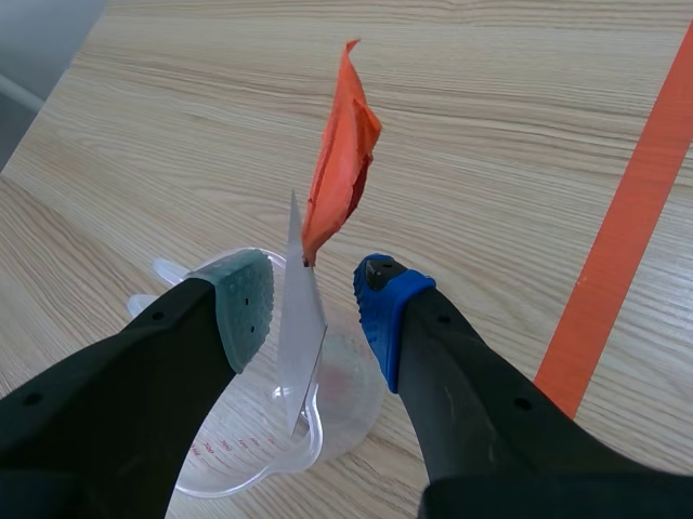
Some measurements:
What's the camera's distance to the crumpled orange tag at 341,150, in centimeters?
7.5
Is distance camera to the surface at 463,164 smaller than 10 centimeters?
No.
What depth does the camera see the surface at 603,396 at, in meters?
0.181
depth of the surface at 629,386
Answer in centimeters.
17.8
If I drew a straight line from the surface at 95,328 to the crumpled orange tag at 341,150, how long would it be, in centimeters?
35.7
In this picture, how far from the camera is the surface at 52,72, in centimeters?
100.4
